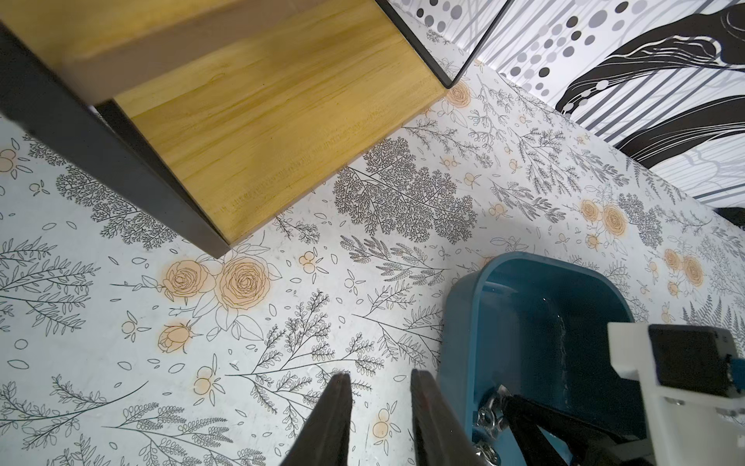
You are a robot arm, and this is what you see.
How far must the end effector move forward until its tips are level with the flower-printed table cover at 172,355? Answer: 66 mm
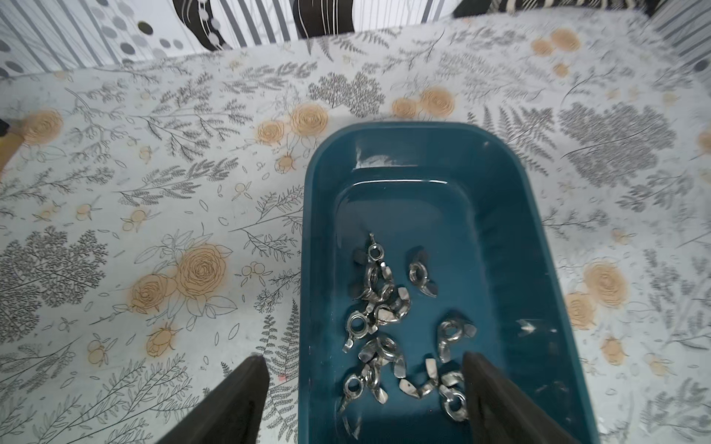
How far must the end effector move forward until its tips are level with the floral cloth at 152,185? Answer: 160 mm
